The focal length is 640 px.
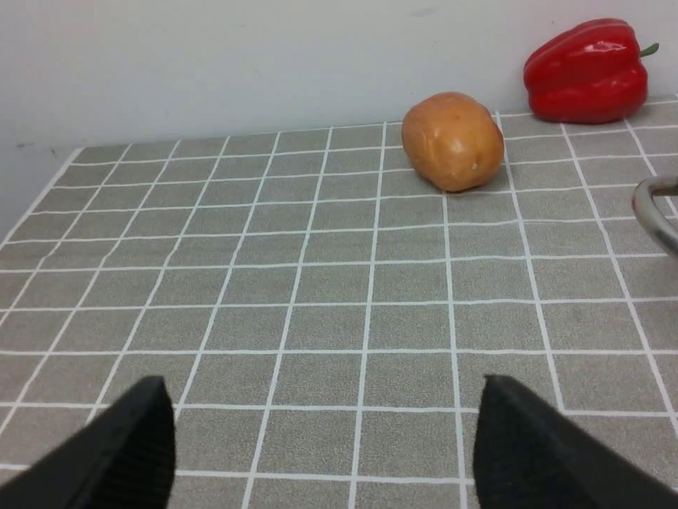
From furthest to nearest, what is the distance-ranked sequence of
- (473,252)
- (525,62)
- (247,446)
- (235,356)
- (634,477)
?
(525,62), (473,252), (235,356), (247,446), (634,477)

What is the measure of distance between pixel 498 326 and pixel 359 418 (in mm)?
95

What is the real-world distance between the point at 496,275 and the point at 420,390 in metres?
0.102

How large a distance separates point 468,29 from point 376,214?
0.192m

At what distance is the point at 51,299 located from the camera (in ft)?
1.330

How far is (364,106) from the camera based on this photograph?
57.5 centimetres

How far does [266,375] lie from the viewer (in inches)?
13.12

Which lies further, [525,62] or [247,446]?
[525,62]

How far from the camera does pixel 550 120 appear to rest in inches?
21.04

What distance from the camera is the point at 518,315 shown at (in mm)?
354

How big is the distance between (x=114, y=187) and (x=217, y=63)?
140mm

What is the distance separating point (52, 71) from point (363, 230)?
336 mm

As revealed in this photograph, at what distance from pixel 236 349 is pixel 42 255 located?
190 millimetres

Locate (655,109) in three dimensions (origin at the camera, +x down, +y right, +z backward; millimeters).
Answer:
(-118, 256, -535)

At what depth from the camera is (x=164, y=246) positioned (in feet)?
1.452

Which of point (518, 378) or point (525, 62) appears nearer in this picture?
point (518, 378)

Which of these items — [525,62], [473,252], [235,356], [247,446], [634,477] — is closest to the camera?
[634,477]

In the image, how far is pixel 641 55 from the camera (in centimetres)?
53.2

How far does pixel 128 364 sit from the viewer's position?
0.350m

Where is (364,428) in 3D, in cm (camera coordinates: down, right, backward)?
(8.2, 1.2, -30.1)

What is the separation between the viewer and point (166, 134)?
0.600 metres

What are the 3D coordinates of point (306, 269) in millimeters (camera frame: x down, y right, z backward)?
(10, -21, -405)
